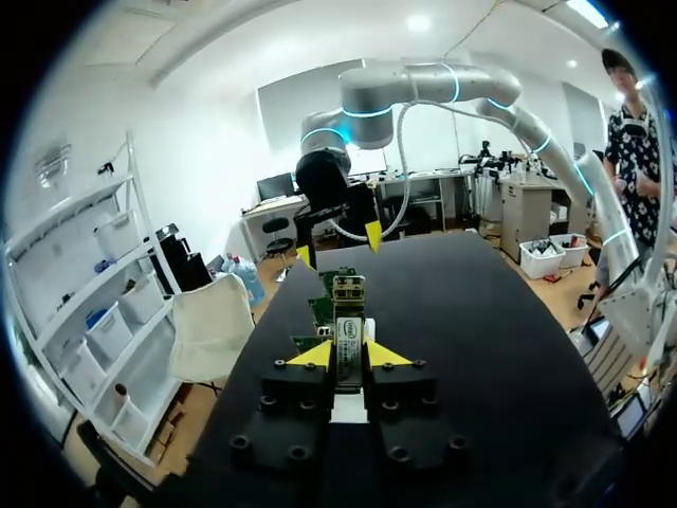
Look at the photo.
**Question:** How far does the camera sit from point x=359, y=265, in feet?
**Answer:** Close to 2.3 feet.

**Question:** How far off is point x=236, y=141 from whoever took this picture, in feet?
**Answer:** Estimated at 8.6 feet.

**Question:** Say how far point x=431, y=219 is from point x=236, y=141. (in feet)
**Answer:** About 9.8 feet apart.

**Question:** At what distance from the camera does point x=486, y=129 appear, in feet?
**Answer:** The depth is 7.2 feet.

